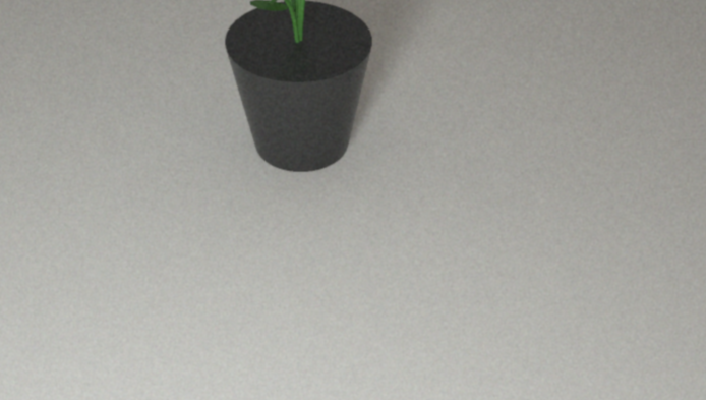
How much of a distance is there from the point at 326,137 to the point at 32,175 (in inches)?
11.98

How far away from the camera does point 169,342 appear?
30.03 inches

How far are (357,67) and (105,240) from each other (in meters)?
0.29

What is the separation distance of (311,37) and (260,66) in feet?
0.23

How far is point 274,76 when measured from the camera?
82.5 centimetres

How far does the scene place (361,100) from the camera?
101.7 cm

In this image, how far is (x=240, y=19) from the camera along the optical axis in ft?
2.94

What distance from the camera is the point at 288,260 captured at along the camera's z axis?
0.83 metres

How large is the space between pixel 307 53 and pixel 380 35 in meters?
0.28

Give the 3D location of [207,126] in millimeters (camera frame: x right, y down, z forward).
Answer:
(-161, -81, 977)

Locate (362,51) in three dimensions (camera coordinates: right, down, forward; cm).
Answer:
(0.9, -14.4, 85.9)

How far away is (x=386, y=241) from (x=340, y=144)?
12.6cm

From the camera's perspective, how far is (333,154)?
92.1 centimetres

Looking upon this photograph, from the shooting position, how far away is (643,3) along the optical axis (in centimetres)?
118.7

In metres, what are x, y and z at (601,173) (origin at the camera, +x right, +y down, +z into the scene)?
(0.265, -0.028, 0.932)

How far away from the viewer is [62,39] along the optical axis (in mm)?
1095

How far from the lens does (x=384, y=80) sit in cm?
104.6
